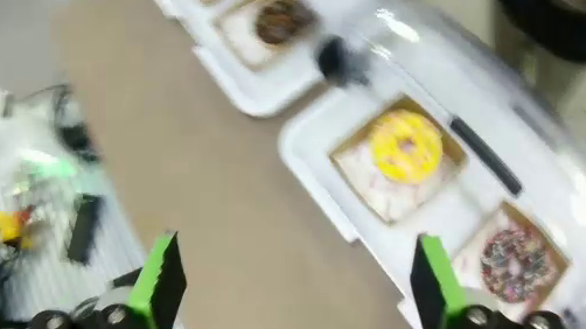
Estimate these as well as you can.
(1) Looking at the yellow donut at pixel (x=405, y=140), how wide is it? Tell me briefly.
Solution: About 3.7 inches, judging by the image.
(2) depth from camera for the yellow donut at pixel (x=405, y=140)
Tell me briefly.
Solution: 21.3 inches.
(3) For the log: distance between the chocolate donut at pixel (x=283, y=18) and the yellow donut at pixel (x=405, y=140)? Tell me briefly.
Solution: I'd say 11.2 inches.
